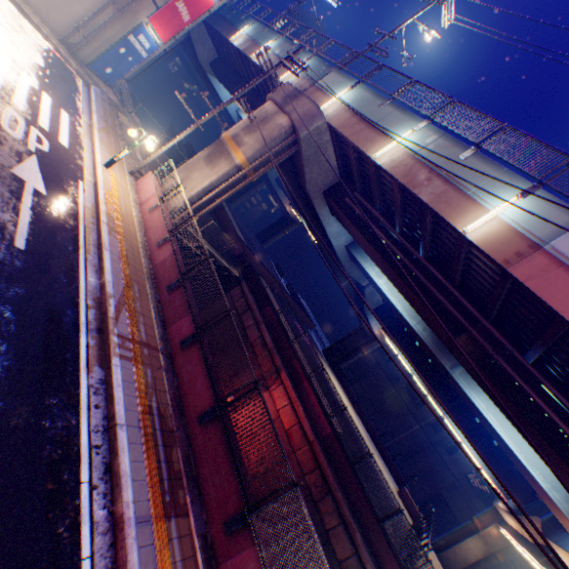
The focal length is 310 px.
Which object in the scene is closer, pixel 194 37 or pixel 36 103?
pixel 36 103

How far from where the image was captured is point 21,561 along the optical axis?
3.89 metres

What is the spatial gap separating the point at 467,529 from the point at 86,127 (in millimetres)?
41592

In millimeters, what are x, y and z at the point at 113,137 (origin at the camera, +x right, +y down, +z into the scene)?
(-8928, -7711, 16533)

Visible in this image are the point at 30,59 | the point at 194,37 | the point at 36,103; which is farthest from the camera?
the point at 194,37

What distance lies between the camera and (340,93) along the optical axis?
15708mm

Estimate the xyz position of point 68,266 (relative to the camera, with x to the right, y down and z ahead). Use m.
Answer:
(-5.37, -0.44, 7.86)

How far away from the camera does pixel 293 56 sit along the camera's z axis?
1403 cm

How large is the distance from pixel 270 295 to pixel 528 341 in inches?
906

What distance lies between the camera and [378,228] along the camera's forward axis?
598 inches

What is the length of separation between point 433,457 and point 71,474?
4815cm

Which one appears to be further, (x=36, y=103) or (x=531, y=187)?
(x=36, y=103)

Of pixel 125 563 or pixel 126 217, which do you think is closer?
pixel 125 563

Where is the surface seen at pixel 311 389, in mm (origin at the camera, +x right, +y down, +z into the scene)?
(1585, 6080, 17933)

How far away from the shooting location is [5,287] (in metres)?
5.95

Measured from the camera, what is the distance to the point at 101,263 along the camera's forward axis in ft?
29.7

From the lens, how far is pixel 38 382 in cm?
543

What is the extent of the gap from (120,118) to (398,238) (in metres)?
18.4

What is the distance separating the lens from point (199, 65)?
34.6 meters

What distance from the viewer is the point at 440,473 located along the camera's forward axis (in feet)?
129

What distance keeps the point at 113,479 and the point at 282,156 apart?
1442 centimetres

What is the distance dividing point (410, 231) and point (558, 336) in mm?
6876

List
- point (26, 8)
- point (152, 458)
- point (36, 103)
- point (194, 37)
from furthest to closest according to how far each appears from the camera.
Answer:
point (194, 37)
point (26, 8)
point (36, 103)
point (152, 458)
